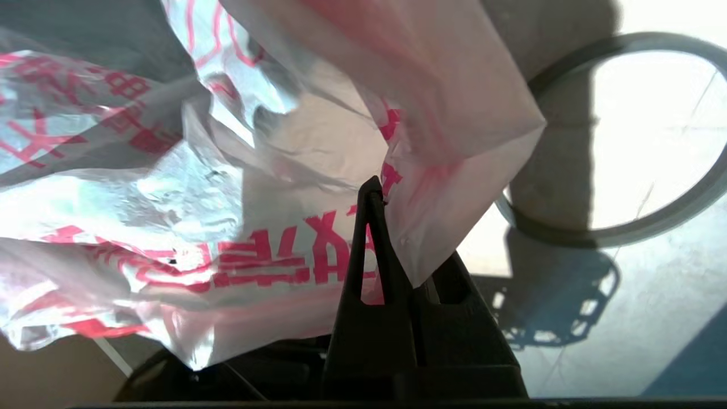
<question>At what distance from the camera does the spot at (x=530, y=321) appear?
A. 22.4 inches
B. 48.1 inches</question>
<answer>A</answer>
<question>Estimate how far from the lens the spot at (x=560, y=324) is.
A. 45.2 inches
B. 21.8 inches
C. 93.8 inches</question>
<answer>B</answer>
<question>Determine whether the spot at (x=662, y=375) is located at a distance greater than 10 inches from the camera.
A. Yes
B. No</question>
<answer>A</answer>
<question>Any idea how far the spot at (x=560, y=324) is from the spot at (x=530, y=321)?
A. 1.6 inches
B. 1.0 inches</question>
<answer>A</answer>
